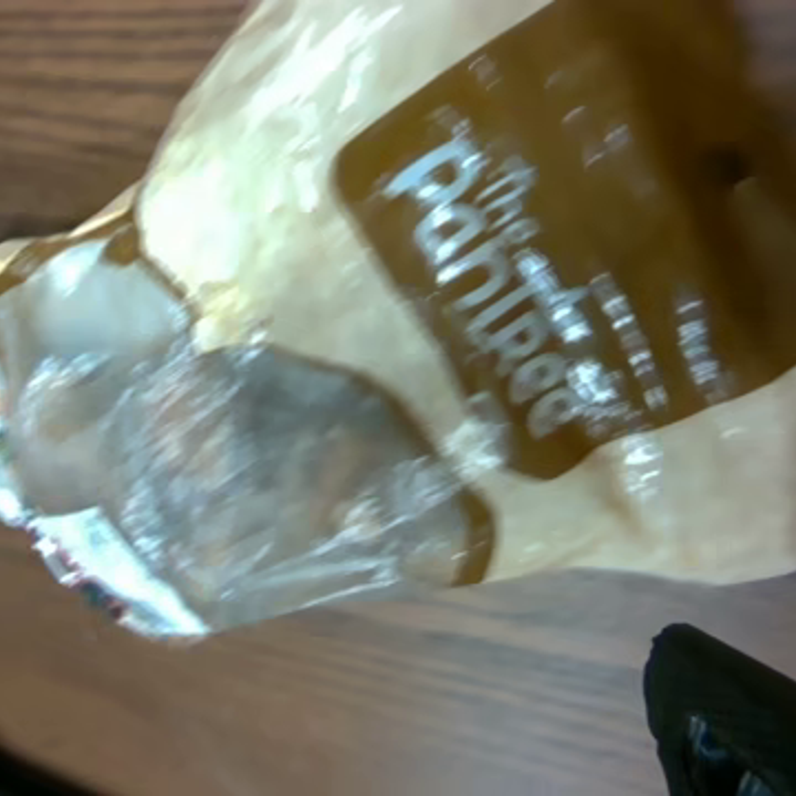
Prompt: From the jaws, how far left or right is the brown snack bag located at (487, 376)?
1. 3.2 centimeters to the right
2. 3.2 centimeters to the left
Response: 1.

Prompt: fingertips to the brown snack bag located at (487, 376), forward component along the gripper's pointing direction only?
1. 4.3 centimeters
2. 8.5 centimeters
Response: 1.

